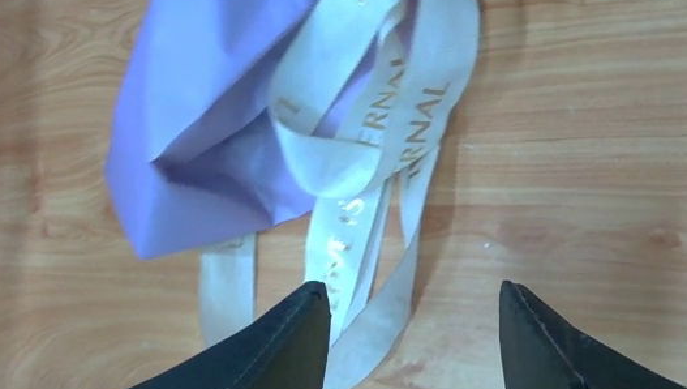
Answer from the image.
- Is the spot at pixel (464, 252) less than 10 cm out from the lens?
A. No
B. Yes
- A.
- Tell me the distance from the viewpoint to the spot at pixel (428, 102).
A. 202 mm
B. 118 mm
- A.
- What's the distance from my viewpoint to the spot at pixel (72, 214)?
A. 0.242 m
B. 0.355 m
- B.
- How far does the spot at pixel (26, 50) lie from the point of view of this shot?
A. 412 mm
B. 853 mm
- A.
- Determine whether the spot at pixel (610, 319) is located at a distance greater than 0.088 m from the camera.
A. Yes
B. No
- A.
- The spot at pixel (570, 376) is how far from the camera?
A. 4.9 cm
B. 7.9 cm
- B.
